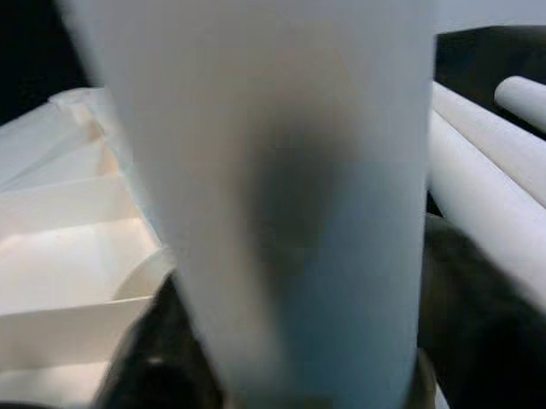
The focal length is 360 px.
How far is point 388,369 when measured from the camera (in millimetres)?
58

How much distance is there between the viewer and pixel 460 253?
0.06m

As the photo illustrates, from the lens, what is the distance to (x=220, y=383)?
62mm

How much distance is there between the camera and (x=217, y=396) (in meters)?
0.06

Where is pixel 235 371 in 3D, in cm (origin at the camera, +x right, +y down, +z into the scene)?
(-0.6, 2.8, 6.0)

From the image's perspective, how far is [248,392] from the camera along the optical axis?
0.06 m

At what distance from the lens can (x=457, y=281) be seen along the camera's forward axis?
6.0 centimetres

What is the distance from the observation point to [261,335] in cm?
5.6

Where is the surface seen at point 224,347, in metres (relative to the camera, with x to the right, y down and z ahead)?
(-0.008, 0.023, 0.059)

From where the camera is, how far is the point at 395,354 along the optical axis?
0.06 meters

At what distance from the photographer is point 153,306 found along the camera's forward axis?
64 mm
